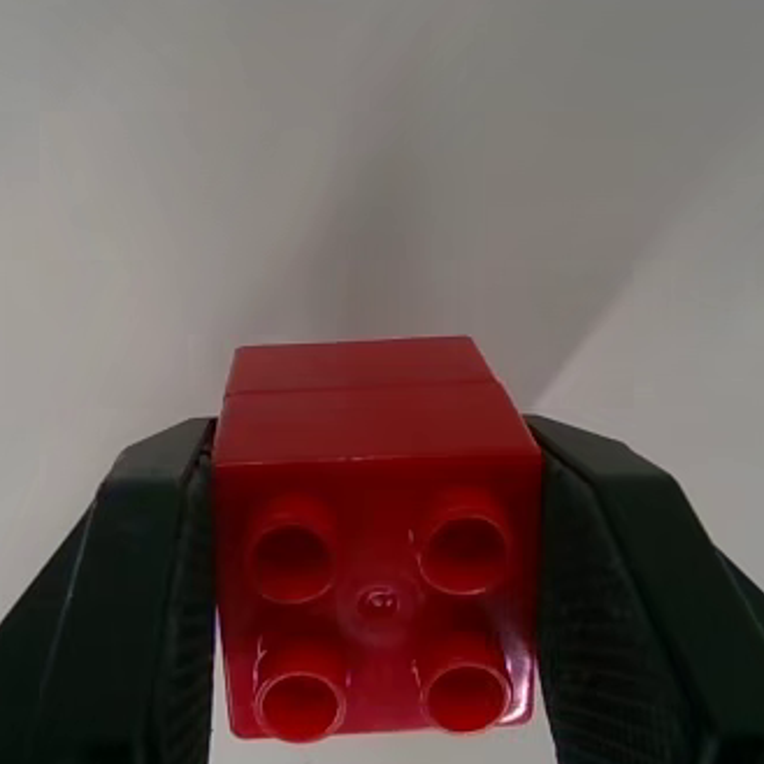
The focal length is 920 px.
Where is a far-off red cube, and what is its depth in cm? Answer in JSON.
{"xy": [375, 463], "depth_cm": 8.1}
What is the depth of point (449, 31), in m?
0.135
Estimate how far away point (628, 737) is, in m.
0.065
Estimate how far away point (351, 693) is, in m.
0.088
